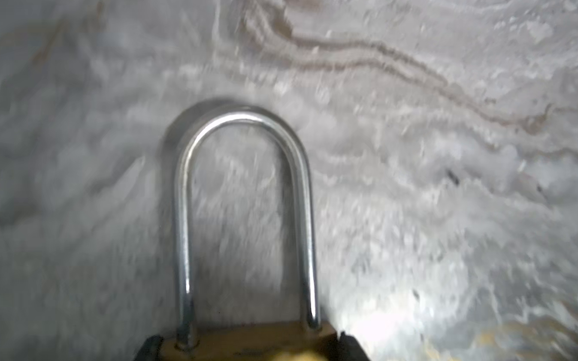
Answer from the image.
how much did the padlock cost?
i can't tell the padlock's price from a photo.
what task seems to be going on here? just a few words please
gripping or handling a padlock
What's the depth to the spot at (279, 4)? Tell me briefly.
10.7 cm or so.
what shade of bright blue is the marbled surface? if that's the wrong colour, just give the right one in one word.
grey
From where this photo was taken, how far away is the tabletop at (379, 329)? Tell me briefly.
It's about 10.8 cm away.
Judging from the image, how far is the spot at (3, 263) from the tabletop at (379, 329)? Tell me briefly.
Estimated: 13.3 cm.
